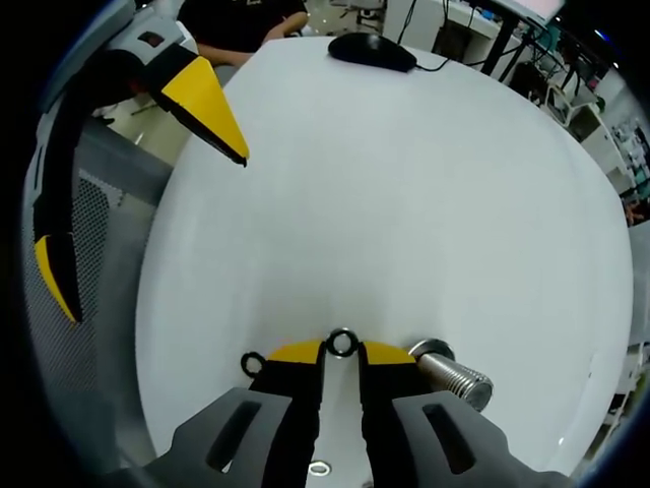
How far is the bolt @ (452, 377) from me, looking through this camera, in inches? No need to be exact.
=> approx. 3in
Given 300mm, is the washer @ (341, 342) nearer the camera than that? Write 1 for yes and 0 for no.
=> 1
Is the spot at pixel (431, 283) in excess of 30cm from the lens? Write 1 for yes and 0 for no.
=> 0
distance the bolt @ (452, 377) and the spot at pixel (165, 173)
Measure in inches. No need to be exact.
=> approx. 10in
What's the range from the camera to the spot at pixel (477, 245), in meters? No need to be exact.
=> approx. 0.13m
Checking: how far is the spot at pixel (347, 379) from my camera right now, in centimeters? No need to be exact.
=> approx. 11cm
